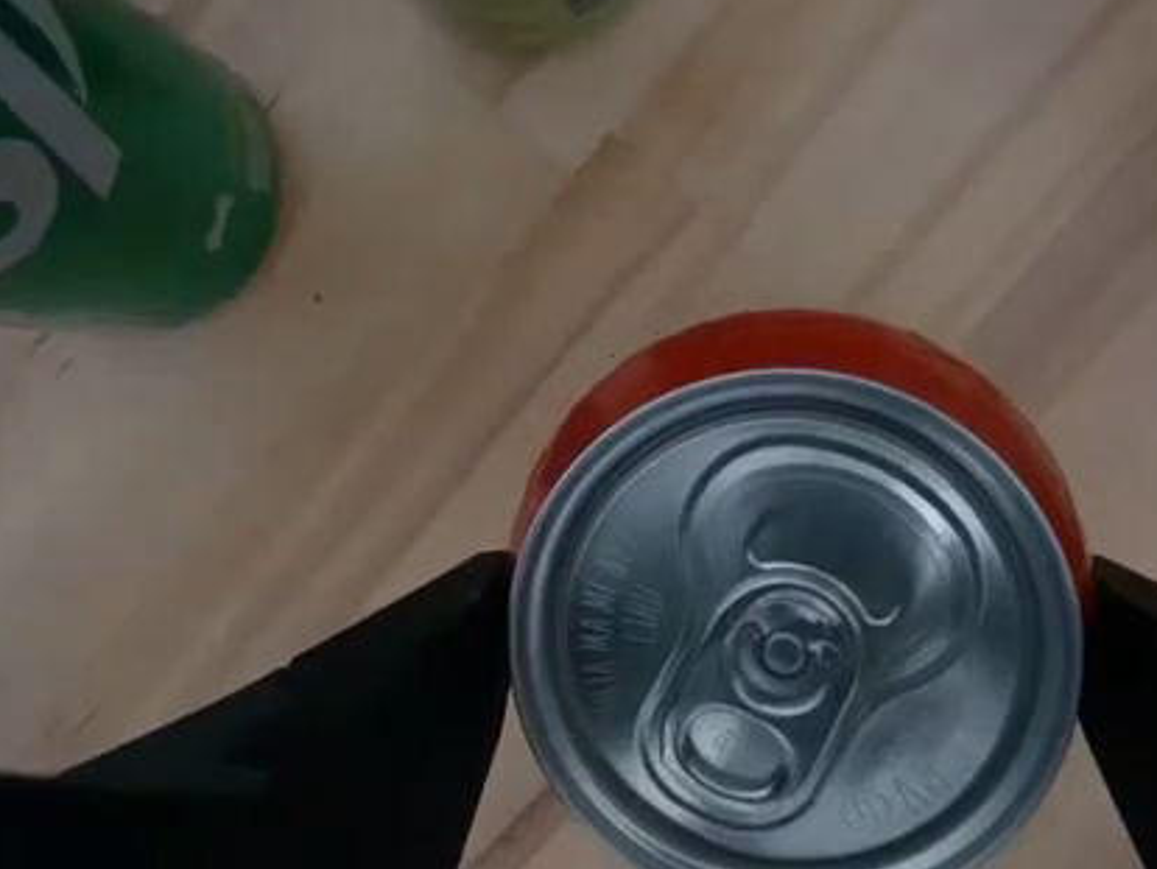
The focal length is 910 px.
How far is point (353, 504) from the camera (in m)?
0.205
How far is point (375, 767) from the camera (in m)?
0.070
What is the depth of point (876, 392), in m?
0.083
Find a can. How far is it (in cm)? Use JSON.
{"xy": [800, 588], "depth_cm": 8.7}
